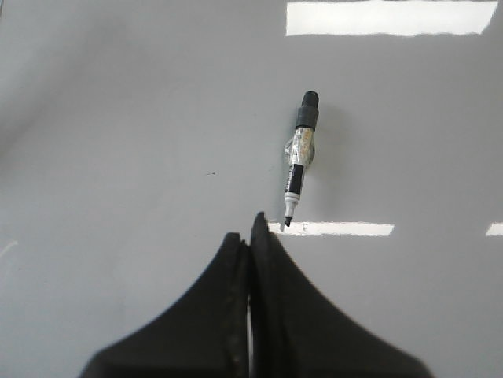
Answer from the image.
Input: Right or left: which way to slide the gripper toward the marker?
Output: Right.
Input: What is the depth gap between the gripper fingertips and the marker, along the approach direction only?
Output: 25.8 cm.
